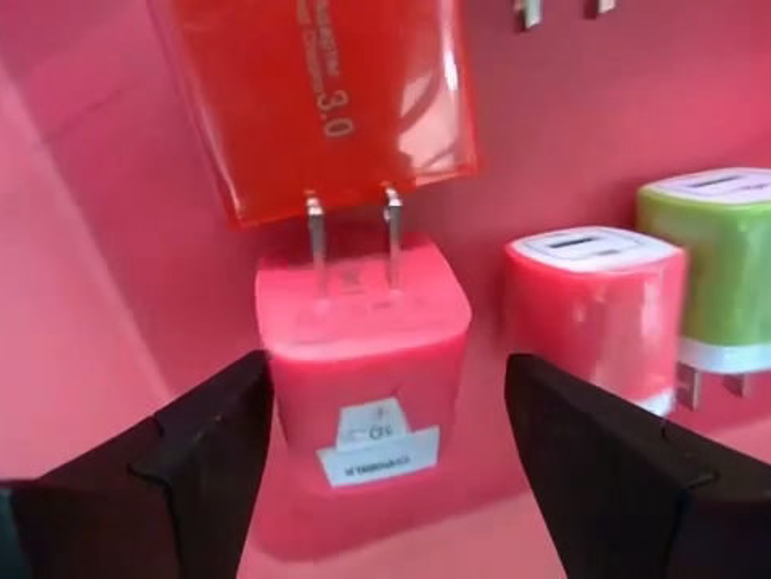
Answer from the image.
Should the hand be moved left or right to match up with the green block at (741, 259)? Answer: Right.
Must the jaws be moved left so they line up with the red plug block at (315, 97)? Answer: Yes.
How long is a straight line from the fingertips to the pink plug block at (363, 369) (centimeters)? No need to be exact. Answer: Around 3 centimeters.
